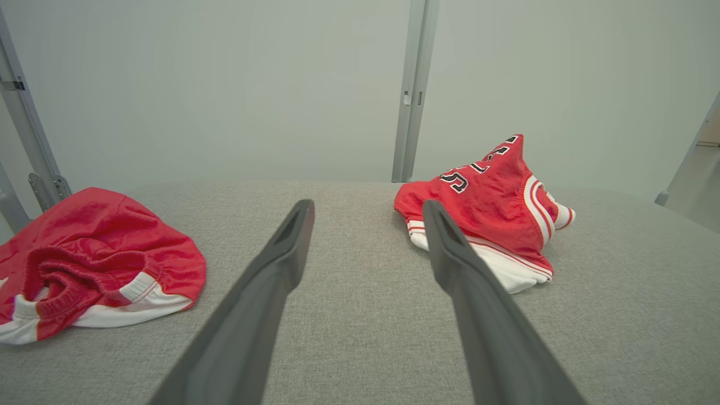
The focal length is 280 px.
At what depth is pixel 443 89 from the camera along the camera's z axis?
2.477ft

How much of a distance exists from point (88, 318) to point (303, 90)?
2.060 ft

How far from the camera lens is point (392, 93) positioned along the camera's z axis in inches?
29.02

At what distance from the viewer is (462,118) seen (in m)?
0.79

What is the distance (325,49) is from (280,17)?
0.405ft

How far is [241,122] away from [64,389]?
65.9 cm

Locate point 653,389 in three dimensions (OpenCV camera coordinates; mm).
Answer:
(239, 160, 206)

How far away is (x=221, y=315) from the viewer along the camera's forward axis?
0.200ft

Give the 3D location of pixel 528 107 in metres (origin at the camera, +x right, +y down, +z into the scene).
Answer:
(0.488, -0.250, 0.790)

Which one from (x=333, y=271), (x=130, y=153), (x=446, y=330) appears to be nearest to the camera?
(x=446, y=330)

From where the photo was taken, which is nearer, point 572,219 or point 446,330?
point 446,330

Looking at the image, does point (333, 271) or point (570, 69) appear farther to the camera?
point (570, 69)

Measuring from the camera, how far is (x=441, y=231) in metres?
0.09

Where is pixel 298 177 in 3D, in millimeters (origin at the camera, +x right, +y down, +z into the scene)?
(-185, -49, 822)

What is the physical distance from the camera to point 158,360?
20.3 cm

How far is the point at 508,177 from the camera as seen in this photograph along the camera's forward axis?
1.039 ft

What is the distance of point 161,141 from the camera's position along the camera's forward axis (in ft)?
2.43

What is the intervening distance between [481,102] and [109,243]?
84.4cm

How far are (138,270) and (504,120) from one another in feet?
2.92

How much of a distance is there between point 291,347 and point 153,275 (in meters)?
0.13

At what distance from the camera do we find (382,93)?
735 mm

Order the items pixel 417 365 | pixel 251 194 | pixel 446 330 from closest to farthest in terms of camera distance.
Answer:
1. pixel 417 365
2. pixel 446 330
3. pixel 251 194

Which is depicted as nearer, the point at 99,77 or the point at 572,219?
the point at 572,219
